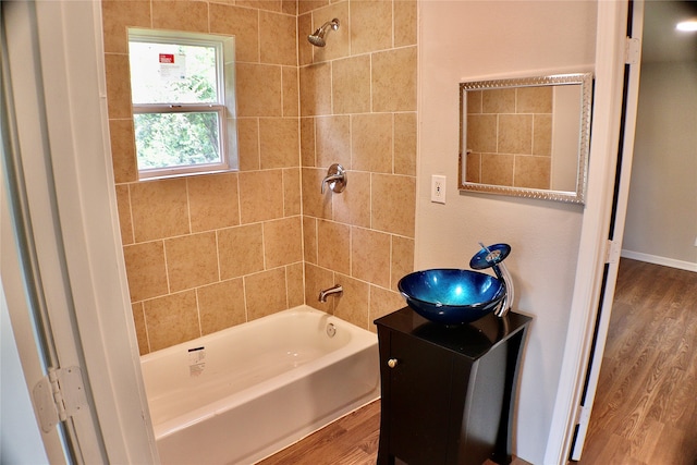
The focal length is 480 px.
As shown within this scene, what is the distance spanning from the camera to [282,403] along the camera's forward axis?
2326 millimetres

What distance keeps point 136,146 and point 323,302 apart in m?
1.42

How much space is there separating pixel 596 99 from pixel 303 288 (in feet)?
7.16

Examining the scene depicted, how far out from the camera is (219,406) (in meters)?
2.13

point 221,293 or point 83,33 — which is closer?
point 83,33

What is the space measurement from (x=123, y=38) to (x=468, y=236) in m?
1.89

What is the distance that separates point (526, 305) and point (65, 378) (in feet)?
5.94

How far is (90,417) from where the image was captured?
0.84 meters

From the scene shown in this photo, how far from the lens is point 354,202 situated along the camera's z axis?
9.23 ft

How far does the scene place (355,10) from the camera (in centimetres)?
257

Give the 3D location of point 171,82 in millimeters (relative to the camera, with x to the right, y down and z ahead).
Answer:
(-957, -813, 2594)

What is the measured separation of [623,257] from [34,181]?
6.02m

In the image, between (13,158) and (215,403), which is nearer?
(13,158)

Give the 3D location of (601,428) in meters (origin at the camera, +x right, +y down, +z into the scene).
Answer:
(1.30, 1.01, 2.46)

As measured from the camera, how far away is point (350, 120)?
2730mm

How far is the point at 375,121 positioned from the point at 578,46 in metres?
1.09

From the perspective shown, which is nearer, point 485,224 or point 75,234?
point 75,234

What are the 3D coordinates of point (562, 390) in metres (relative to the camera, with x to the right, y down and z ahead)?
(0.89, 0.66, 2.00)

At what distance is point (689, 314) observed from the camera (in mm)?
3928

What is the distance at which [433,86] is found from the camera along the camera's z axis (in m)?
2.25

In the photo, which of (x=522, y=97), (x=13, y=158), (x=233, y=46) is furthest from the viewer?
(x=233, y=46)

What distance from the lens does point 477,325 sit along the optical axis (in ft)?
6.52

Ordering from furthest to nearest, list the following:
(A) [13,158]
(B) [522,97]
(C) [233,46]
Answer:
(C) [233,46] → (B) [522,97] → (A) [13,158]
